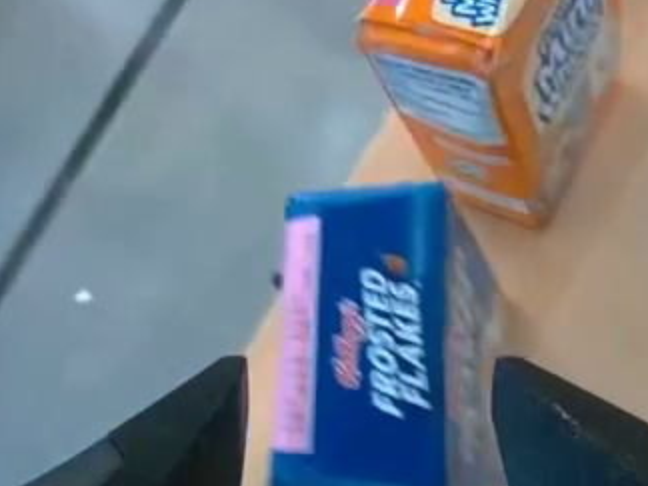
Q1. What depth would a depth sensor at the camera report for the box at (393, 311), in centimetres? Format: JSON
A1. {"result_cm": 14}

